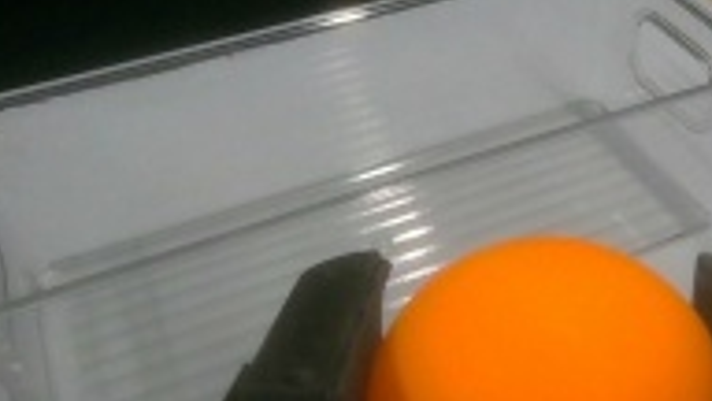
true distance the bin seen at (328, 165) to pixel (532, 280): 27 cm
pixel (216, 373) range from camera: 27 cm
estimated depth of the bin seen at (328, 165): 34 cm
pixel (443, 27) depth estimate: 32 cm
